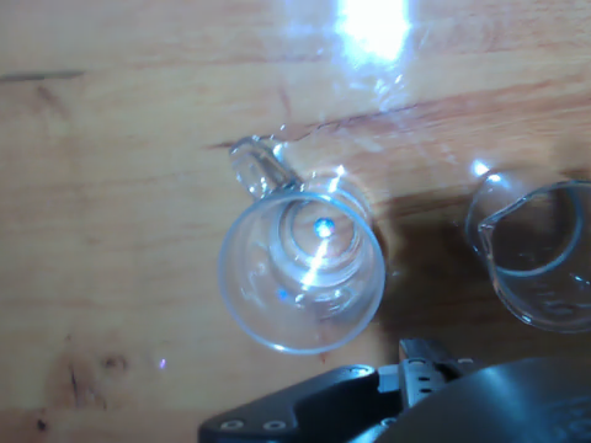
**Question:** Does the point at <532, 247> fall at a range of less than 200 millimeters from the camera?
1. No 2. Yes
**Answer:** 1. No

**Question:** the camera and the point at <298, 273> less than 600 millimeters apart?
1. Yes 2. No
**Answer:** 1. Yes

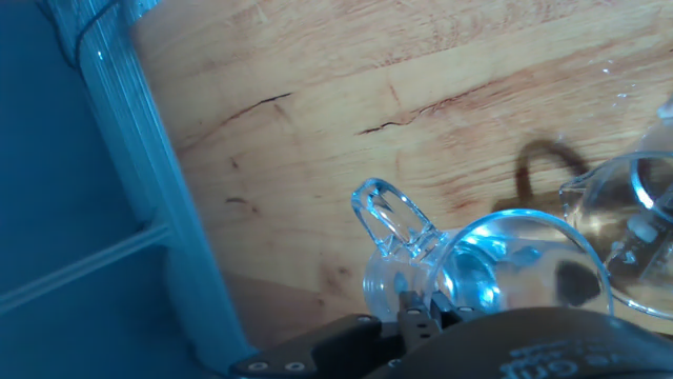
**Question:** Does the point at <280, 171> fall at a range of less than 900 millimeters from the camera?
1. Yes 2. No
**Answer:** 1. Yes

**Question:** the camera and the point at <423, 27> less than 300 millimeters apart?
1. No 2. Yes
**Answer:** 1. No

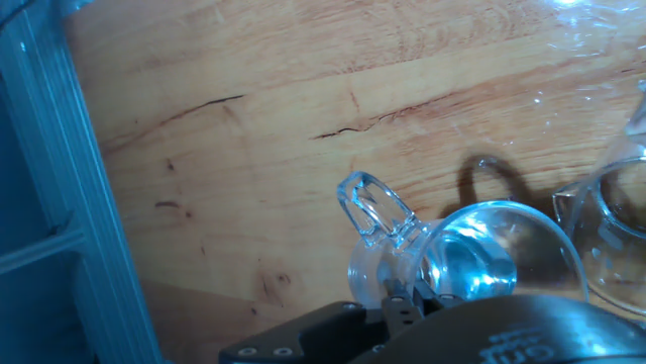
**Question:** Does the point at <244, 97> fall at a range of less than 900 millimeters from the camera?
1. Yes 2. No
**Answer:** 1. Yes

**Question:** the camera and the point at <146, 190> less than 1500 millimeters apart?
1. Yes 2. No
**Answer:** 1. Yes

